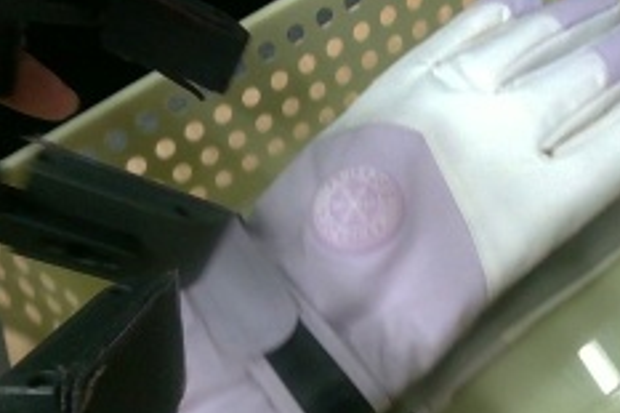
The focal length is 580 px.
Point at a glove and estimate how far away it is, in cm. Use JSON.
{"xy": [520, 118], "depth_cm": 18.5}
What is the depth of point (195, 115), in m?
0.255
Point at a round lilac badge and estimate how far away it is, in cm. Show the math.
Position in the image: (357, 203)
Opposite edges: (316, 219), (401, 198)
Size in pixels = √((401 − 316)² + (219 − 198)²) = 88 px
Physical size ≈ 2.8 cm
Distance from the camera = focal length × physical size ÷ size in pixels = 580 × 2.8 ÷ 88 = 18.5 cm
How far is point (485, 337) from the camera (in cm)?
21.3
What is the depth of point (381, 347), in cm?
16.8
